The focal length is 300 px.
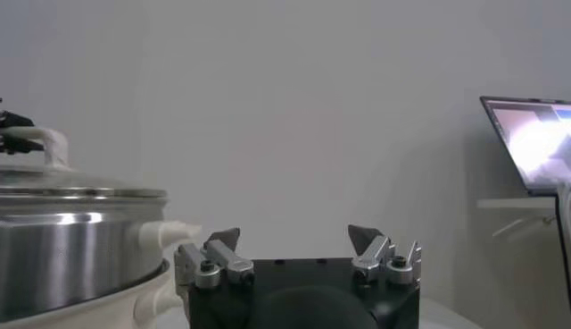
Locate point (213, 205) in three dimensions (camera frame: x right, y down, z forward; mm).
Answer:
(-167, 80, 667)

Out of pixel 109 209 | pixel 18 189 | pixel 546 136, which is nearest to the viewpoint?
pixel 18 189

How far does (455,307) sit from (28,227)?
80.5 centimetres

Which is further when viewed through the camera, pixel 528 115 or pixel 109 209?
pixel 528 115

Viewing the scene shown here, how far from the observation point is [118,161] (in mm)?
657

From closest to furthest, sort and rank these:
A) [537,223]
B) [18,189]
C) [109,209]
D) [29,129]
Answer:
[18,189]
[109,209]
[29,129]
[537,223]

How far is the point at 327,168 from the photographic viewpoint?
69.5 cm

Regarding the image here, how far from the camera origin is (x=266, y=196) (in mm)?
677

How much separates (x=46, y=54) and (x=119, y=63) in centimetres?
15.8

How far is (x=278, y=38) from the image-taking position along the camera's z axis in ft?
2.324

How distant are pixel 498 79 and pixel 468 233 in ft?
1.347

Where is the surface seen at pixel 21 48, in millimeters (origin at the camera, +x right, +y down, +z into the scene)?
(-596, -271, 654)

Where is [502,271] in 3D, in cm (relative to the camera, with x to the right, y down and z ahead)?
(52.3, 24.6, 70.6)

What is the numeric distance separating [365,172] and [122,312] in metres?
0.574

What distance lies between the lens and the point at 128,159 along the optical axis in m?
0.659

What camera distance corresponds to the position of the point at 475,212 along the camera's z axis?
28.21 inches

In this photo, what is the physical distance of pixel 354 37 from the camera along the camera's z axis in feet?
2.392

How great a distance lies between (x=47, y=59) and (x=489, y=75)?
1.074 meters

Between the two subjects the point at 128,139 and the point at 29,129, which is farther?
the point at 128,139

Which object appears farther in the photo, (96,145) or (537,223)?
(96,145)

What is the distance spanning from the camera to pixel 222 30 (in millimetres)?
697

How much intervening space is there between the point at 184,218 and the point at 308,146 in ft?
1.074

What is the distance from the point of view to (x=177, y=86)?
0.678 metres
